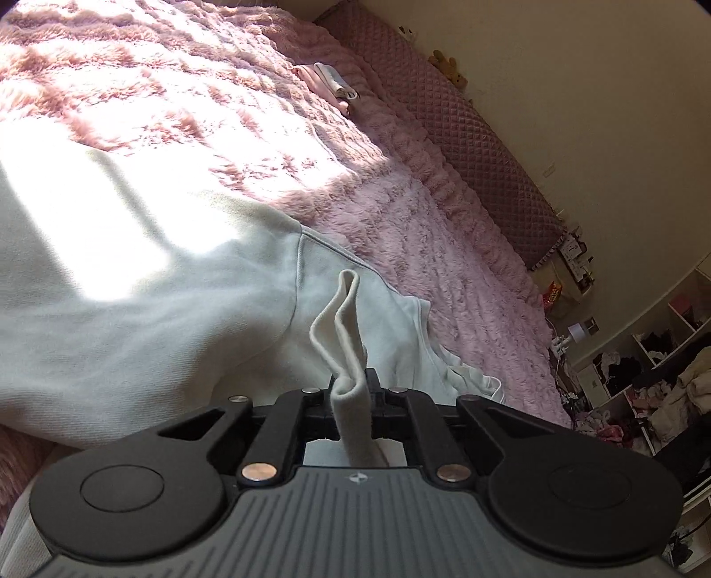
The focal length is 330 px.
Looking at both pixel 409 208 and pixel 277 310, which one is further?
pixel 409 208

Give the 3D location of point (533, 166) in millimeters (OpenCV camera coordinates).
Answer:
(1206, -891, 1924)

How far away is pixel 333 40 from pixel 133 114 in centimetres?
153.1

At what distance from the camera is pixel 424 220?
91.8 centimetres

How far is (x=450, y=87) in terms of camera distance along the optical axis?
1.65m

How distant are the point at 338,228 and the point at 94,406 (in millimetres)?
362

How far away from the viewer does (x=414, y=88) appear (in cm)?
164.2

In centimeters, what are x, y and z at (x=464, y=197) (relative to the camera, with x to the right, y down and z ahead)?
(56.2, -52.3, 164.2)

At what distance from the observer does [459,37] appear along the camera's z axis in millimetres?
1624

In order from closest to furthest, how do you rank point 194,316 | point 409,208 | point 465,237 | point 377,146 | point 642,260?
point 194,316
point 409,208
point 377,146
point 465,237
point 642,260

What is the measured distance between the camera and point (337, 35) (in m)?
1.52

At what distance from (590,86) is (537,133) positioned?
0.60 meters

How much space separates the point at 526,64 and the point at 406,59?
852mm

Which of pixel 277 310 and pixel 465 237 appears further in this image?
pixel 465 237

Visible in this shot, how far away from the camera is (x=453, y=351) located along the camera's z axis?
487 millimetres

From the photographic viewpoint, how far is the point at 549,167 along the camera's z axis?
1898 millimetres

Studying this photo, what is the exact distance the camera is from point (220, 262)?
21.9cm
